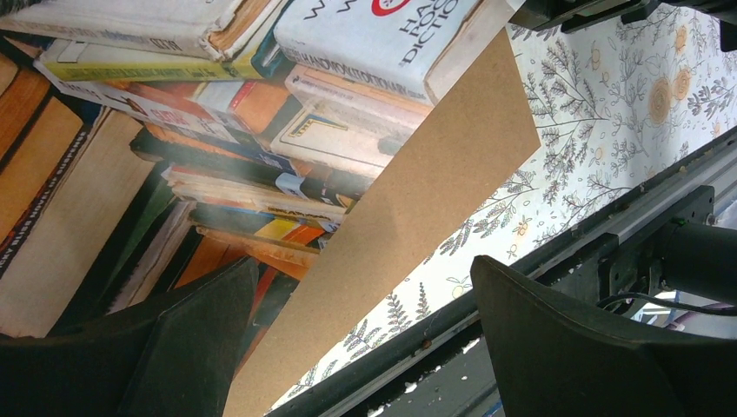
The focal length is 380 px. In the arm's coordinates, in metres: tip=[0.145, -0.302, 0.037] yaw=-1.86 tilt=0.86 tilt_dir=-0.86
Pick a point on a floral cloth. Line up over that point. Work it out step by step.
Floral cloth: pixel (630, 84)
Where the gripper would land: (333, 244)
Error right in the picture ≈ 0.254 m
Error up in the picture ≈ 0.092 m
Picture right, in the arm's axes = (cos(yaw), sin(yaw)) = (cos(-1.86), sin(-1.86)) = (-0.285, -0.958)
Picture up, in the arm's axes = (-sin(yaw), cos(yaw)) = (0.958, -0.285)
Move = error right × picture right + error up × picture up = 0.254 × (-0.285, -0.958) + 0.092 × (0.958, -0.285) = (0.016, -0.270) m
Goal = tip + move = (0.145, -0.302) + (0.016, -0.270) = (0.161, -0.572) m
Length of the move = √(0.016² + (-0.270)²) = 0.270 m
Lined up before moving (within 0.02 m)? 0.270 ≥ 0.02, so no
